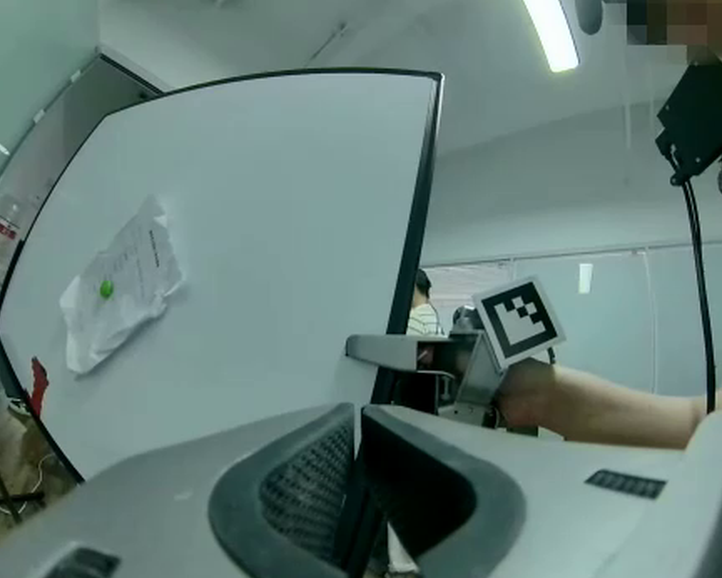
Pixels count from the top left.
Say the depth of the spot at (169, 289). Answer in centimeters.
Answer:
approximately 28.1cm
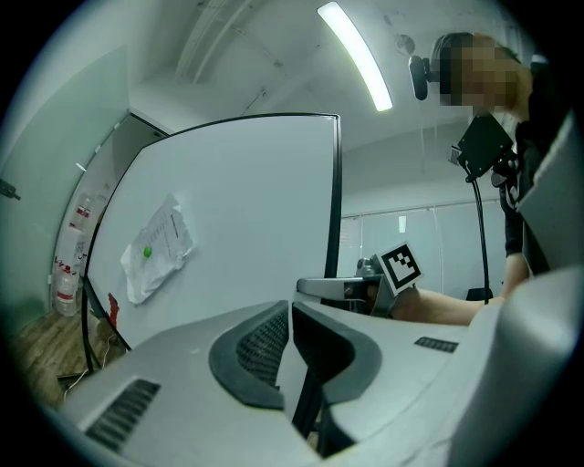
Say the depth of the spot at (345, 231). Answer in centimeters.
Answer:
approximately 231.3cm
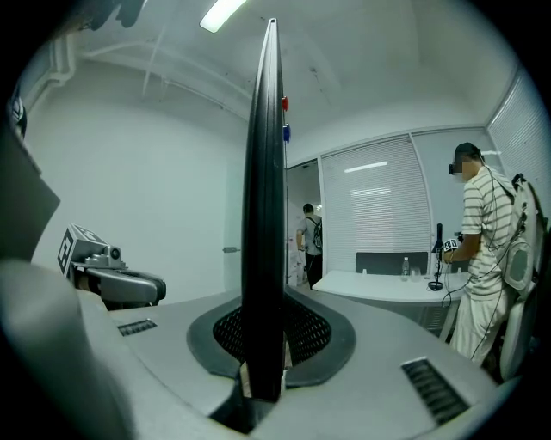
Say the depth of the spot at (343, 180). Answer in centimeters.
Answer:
approximately 151.6cm
